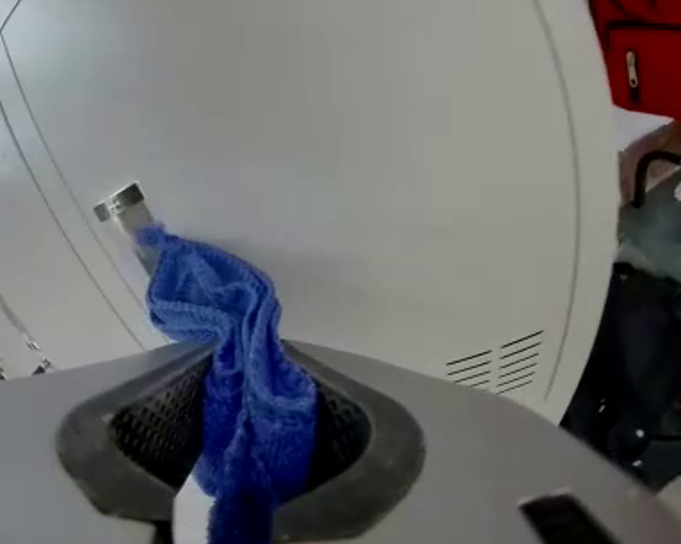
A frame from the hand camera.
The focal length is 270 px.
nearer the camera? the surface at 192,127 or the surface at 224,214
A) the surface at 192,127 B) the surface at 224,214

A

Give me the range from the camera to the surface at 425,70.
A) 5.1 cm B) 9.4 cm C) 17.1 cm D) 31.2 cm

B

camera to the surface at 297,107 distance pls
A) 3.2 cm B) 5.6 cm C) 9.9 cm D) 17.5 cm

C

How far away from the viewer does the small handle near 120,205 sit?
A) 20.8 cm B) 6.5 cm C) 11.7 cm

C

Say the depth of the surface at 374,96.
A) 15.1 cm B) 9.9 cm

B

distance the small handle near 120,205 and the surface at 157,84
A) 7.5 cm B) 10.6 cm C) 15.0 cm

A

